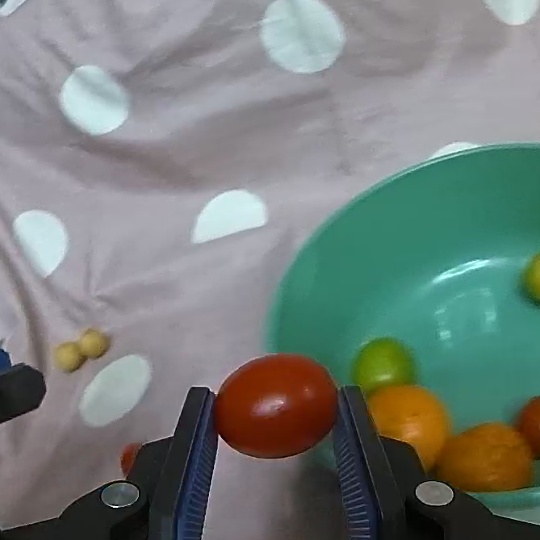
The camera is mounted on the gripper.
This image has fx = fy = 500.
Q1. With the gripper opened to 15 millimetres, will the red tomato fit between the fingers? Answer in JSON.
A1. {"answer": false}

